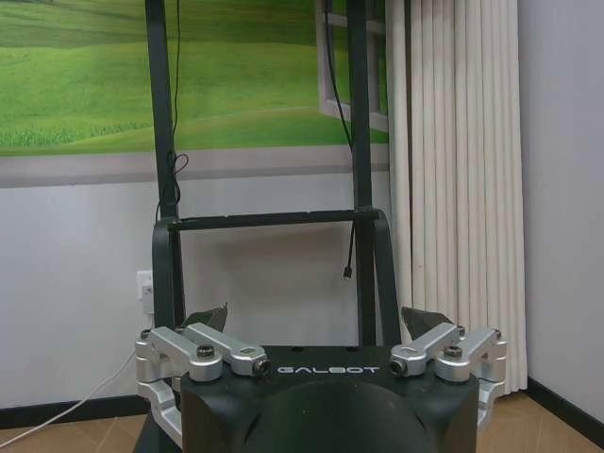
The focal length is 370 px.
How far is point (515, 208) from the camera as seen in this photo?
1019 mm

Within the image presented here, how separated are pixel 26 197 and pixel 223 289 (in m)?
0.589

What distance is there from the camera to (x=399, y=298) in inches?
40.44

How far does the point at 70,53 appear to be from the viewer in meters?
0.979

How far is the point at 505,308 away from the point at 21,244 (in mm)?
1361

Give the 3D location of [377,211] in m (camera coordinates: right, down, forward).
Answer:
(0.183, -0.042, 0.862)

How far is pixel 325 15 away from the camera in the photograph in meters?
1.055

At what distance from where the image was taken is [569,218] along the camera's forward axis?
3.006 ft

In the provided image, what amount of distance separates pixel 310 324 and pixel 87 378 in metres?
0.667

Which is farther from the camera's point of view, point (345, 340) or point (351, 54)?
point (345, 340)

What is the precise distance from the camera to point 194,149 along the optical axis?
1045 millimetres

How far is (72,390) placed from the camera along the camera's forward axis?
105.1 cm

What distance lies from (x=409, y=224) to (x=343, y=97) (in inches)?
16.39

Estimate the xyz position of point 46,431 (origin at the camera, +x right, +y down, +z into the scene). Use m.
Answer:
(-0.692, 0.556, 1.006)

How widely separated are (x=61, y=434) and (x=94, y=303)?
35.5 cm

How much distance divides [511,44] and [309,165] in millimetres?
635

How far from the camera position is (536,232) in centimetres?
101.9

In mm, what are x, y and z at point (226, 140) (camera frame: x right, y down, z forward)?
(-206, -256, 1052)

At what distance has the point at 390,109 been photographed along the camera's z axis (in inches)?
40.36

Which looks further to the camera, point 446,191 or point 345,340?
point 345,340
